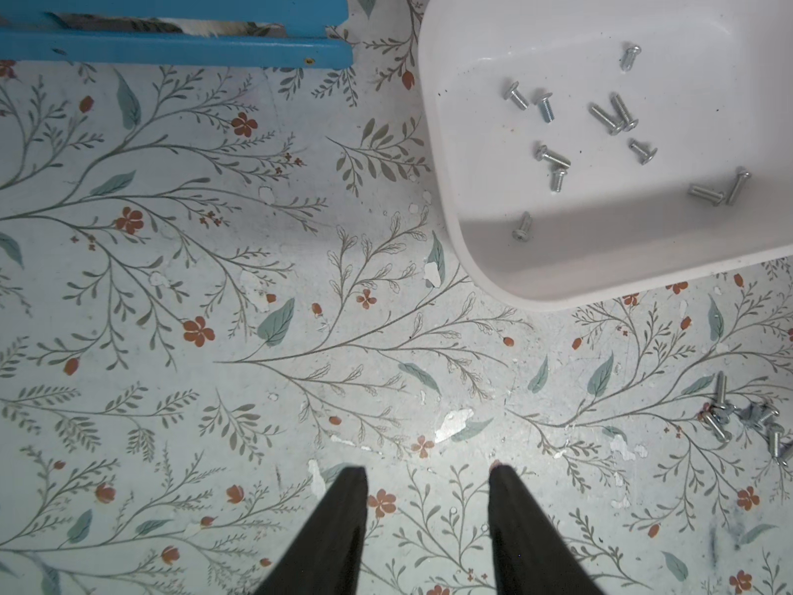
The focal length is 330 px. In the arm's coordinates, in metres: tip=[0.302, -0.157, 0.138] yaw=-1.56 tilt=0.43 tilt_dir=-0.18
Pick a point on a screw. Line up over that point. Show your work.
Screw: at (514, 93)
Spot straight below the gripper: (420, 364)
Error right in the image ≈ 0.063 m
Error up in the image ≈ 0.166 m
Image right, in the arm's axes = (cos(yaw), sin(yaw)) = (cos(-1.56), sin(-1.56)) = (0.011, -1.000)
Image up, in the arm's axes = (-sin(yaw), cos(yaw)) = (1.000, 0.011)
Move = error right × image right + error up × image up = 0.063 × (0.011, -1.000) + 0.166 × (1.000, 0.011) = (0.167, -0.061) m
New position = tip + move = (0.302, -0.157) + (0.167, -0.061) = (0.469, -0.218) m
Distance to move = √(0.167² + (-0.061)²) = 0.178 m
Lined up before the move (within 0.02 m)? 0.178 ≥ 0.02, so no
